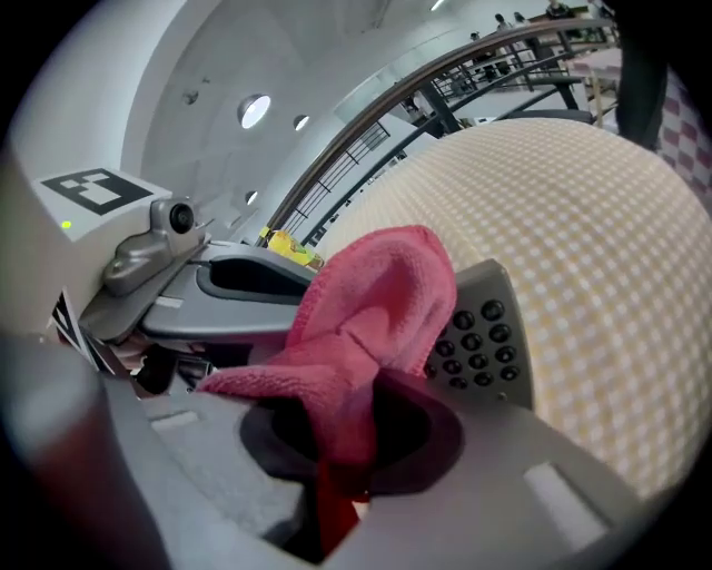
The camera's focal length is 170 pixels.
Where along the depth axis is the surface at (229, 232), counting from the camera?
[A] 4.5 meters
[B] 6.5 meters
A
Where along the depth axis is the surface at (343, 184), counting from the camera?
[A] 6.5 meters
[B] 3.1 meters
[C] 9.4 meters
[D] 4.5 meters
A
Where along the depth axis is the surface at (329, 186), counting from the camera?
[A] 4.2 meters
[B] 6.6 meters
B
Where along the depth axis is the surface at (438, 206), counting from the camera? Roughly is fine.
0.3 meters
